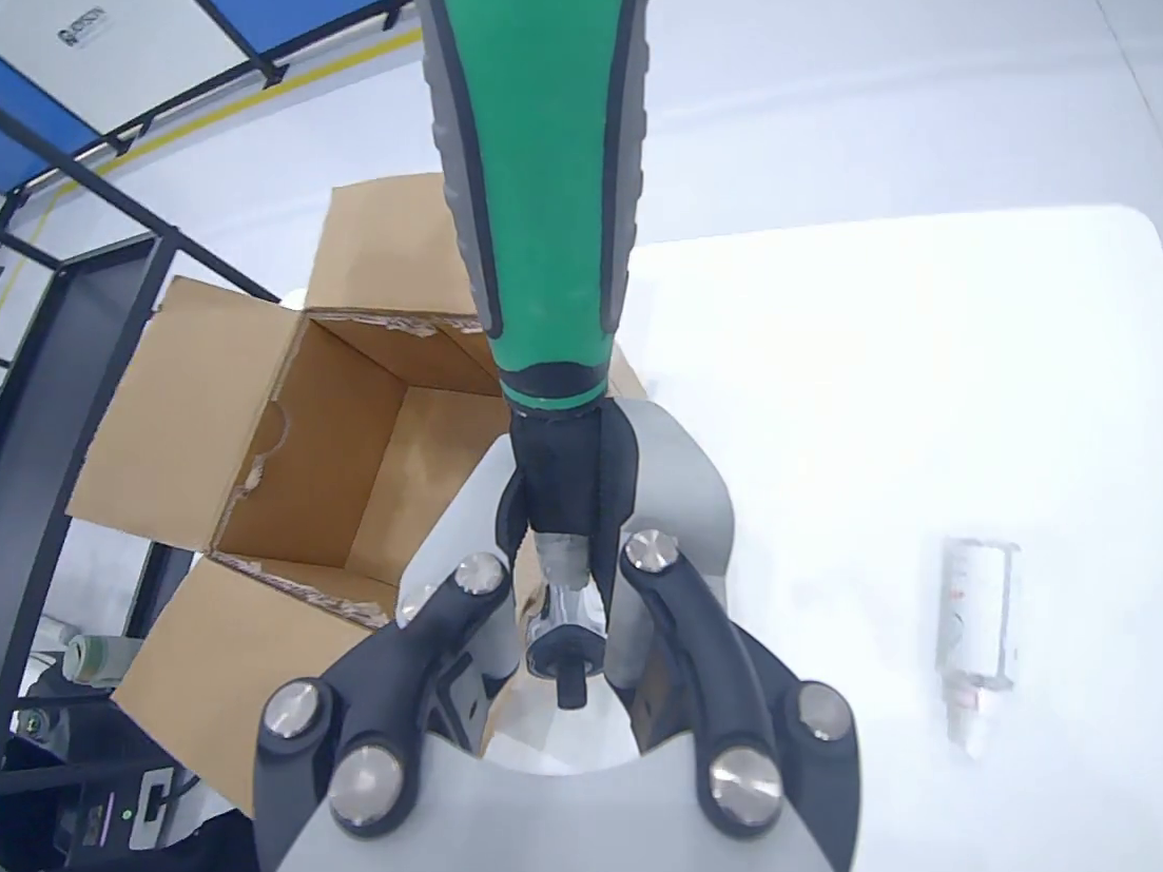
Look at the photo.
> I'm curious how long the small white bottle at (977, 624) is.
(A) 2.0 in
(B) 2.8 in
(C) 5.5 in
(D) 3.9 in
C
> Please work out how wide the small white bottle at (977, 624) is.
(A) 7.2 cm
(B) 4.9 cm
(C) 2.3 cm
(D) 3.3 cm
B
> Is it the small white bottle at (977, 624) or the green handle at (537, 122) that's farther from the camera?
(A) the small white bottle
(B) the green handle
A
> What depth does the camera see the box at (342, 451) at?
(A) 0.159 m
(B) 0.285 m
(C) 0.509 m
C
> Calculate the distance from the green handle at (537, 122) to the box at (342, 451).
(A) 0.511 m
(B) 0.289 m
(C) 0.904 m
A
